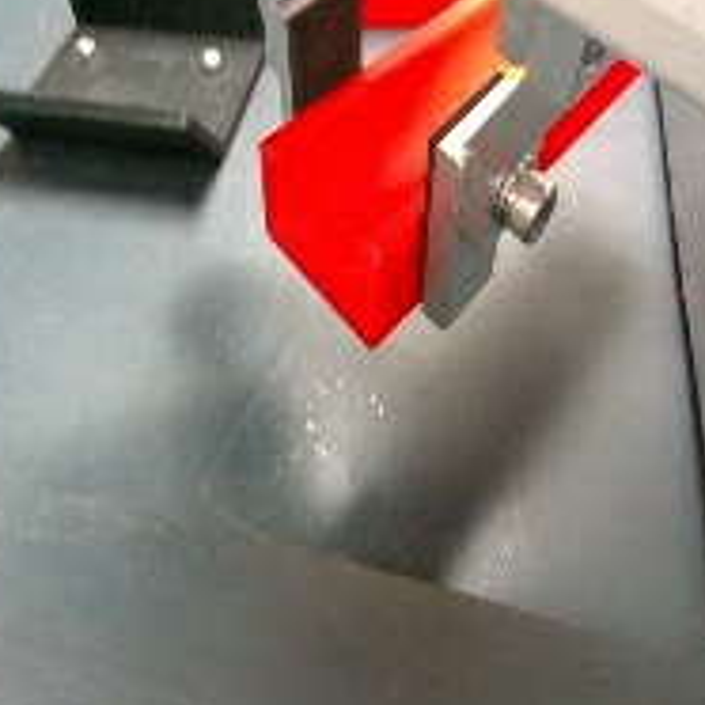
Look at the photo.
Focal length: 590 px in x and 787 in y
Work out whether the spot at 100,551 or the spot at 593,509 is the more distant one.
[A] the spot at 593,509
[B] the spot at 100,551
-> A
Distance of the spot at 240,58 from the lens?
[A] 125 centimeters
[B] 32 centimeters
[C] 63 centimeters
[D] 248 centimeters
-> B
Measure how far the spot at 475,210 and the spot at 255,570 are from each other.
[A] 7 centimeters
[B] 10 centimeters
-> B
